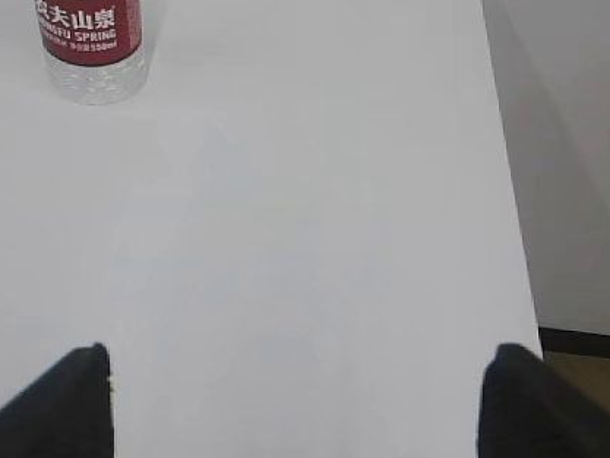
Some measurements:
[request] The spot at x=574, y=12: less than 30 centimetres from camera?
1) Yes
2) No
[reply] 2) No
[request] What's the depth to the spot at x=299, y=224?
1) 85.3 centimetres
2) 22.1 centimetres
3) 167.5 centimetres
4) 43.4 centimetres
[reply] 4) 43.4 centimetres
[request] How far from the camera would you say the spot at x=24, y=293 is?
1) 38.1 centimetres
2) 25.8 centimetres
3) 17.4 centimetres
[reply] 1) 38.1 centimetres
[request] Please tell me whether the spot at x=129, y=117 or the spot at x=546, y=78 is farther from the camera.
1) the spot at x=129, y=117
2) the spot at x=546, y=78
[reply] 2) the spot at x=546, y=78
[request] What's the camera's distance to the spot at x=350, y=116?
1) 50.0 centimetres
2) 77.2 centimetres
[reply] 1) 50.0 centimetres
